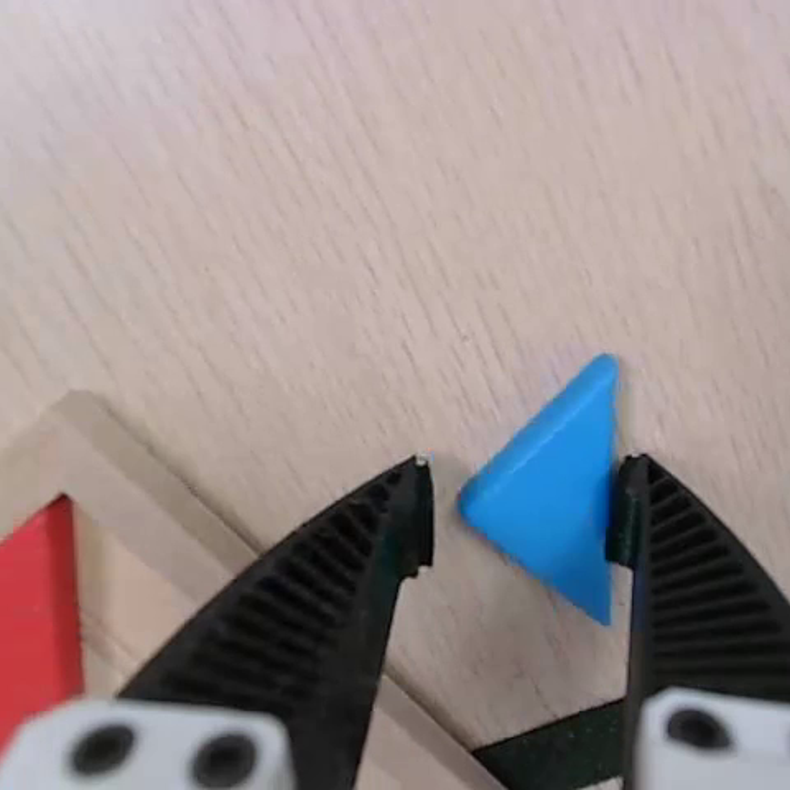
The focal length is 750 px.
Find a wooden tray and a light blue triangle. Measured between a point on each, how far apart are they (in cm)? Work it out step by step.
Wooden tray: pixel (117, 458), depth ≈ 12.0 cm
Light blue triangle: pixel (550, 486), depth ≈ 12.4 cm
Difference across the image ≈ 7.0 cm
Depth difference = 12.4 - 12.0 = 0.4 cm
Distance = sqrt(difference across the image^2 + depth difference^2) = sqrt(7.0^2 + 0.4^2) = 7.0 cm
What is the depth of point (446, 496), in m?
0.130
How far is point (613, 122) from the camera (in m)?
0.113
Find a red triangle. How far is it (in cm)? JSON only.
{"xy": [20, 619], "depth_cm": 12.4}
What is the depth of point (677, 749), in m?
0.073
